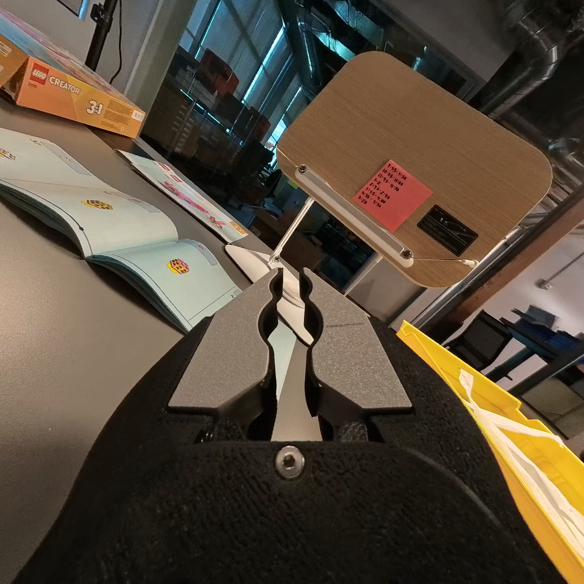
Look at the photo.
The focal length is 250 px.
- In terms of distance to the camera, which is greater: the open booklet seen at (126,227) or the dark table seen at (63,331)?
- The open booklet is the more distant one.
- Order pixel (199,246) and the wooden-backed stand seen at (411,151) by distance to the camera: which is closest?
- That would be pixel (199,246).
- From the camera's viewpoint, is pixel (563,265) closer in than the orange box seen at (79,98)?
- Nope.
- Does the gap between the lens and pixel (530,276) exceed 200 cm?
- Yep.
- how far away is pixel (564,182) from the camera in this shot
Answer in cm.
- Depth: 244.3 cm.
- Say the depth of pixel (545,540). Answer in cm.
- Pixel (545,540) sits about 11.7 cm away.
